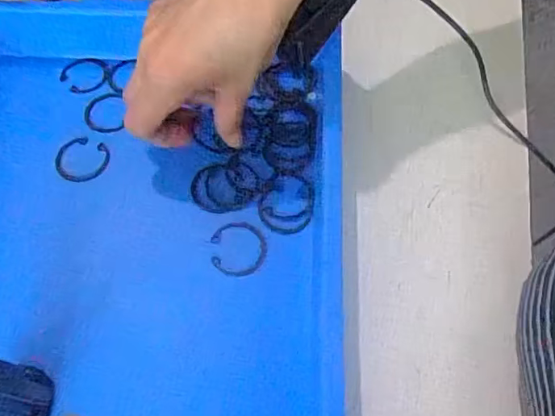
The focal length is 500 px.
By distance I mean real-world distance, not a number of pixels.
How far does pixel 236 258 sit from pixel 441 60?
0.237 meters

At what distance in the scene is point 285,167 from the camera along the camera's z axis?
1.145 ft

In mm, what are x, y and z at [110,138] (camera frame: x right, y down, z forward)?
(-119, -50, 358)

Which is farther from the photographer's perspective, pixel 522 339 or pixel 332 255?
pixel 332 255

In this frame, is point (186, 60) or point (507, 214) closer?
point (186, 60)

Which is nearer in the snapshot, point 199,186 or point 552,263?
point 552,263

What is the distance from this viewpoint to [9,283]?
11.94 inches

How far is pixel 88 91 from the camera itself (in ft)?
1.241

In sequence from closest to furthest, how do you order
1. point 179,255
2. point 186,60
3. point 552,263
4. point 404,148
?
point 552,263 < point 186,60 < point 179,255 < point 404,148

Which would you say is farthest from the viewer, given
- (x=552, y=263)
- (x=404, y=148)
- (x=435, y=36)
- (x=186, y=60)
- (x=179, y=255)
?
(x=435, y=36)

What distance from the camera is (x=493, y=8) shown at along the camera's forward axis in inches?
16.12

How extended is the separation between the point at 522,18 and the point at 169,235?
340 mm

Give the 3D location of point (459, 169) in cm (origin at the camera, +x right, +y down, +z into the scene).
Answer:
(12.9, -2.7, 35.4)

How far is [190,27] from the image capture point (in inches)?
10.54

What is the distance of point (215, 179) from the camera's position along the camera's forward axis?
34.0 cm

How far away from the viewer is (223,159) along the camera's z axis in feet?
1.137

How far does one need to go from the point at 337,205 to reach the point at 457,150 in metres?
0.102

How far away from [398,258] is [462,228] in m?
0.050

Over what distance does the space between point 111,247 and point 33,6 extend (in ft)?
0.638

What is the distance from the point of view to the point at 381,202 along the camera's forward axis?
34.0 centimetres

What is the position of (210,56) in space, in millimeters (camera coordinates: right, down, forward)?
(-37, -84, 277)

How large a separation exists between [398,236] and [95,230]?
198 millimetres

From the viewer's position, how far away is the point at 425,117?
38.3 cm
